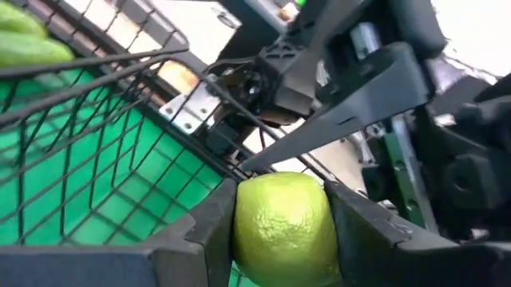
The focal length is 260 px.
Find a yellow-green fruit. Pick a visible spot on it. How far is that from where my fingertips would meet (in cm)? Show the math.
Where the fingertips would meet: pixel (281, 191), depth ≈ 11.0 cm
Yellow-green fruit: pixel (284, 228), depth ≈ 8.2 cm
Forward = object depth - fingertip depth = 8.2 - 11.0 = -2.8 cm
Right of the fingertips ≈ -0.2 cm
Down from the fingertips ≈ 0.7 cm
Distance = sqrt(forward^2 + right^2 + down^2) = sqrt((-2.8)^2 + (-0.2)^2 + 0.7^2) = 2.9 cm
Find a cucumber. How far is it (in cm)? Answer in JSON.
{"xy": [27, 50], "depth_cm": 23.7}
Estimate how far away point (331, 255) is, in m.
0.086
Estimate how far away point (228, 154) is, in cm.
34.5
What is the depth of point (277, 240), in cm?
8.2
